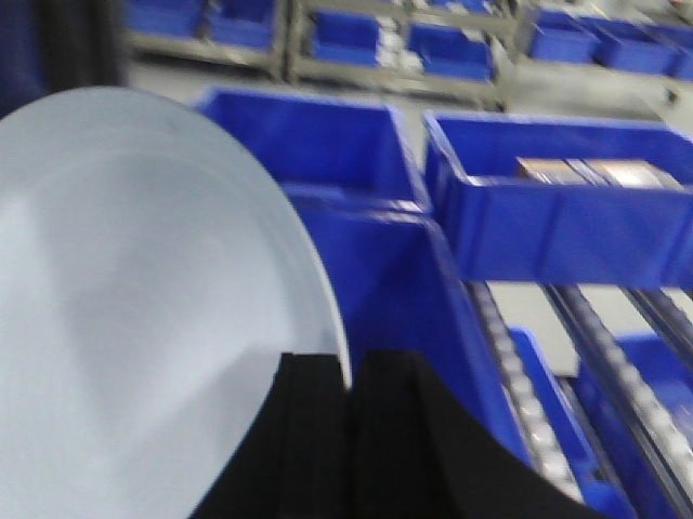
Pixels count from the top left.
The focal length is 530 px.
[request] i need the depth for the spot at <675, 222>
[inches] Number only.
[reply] 29.9
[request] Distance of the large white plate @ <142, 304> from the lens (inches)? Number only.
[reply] 6.5
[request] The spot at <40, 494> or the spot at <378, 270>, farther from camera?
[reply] spot at <378, 270>
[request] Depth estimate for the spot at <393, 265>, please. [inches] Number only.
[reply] 23.6
